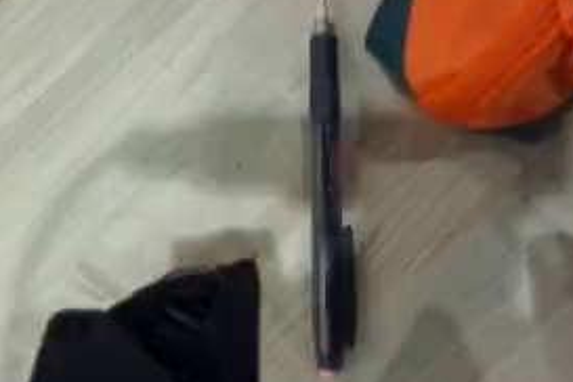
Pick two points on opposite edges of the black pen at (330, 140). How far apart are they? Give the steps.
Physical span ≈ 14.1 cm
Edges: (329, 7), (334, 374)
Span in the image = √((334 − 329)² + (374 − 7)²) = 367 px
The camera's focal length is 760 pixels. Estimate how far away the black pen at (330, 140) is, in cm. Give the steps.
Distance = focal length × physical span / span in the image = 760 × 14.1 / 367 = 29.2 cm
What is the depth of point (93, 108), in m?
0.30
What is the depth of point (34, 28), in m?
0.30
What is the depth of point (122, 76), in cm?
30.2
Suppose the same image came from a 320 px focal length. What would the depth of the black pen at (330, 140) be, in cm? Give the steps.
Distance = focal length × physical span / span in the image = 320 × 14.1 / 367 = 12.3 cm
